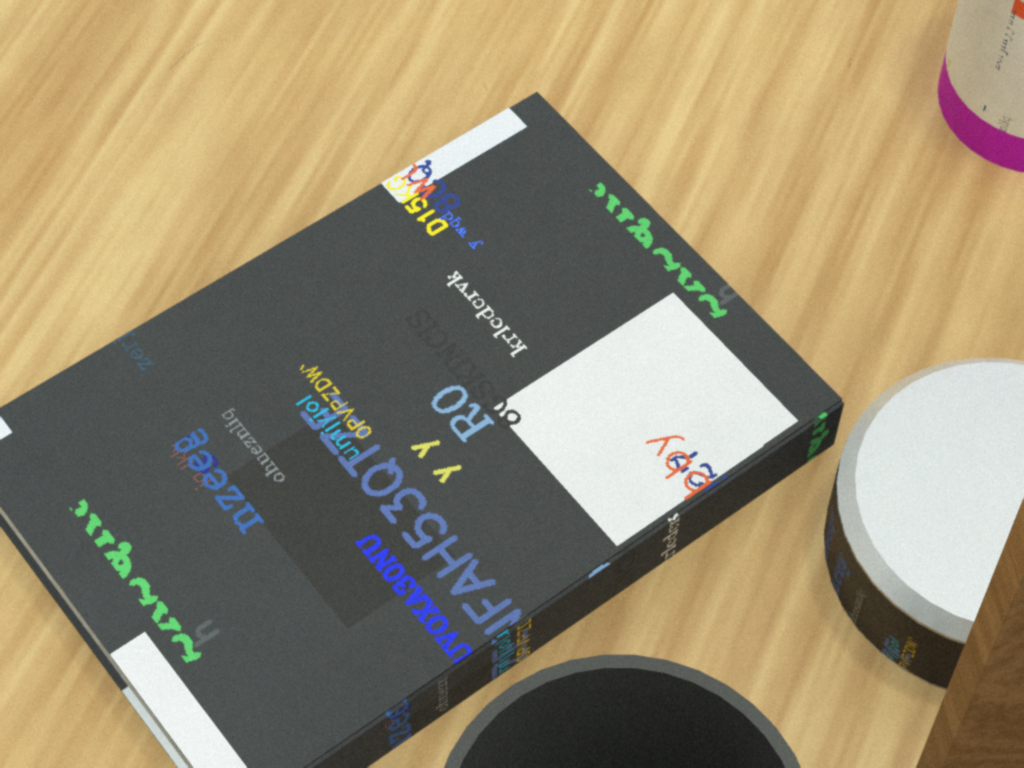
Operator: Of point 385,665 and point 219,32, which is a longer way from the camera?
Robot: point 219,32
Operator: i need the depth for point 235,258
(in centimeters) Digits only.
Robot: 64.6
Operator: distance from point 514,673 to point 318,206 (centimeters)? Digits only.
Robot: 15.8
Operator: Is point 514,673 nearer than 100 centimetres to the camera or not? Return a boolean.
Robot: true
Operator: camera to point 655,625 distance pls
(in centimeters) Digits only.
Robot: 58.5
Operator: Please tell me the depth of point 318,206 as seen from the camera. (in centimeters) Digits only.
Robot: 65.6
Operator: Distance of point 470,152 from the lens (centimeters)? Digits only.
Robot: 64.0
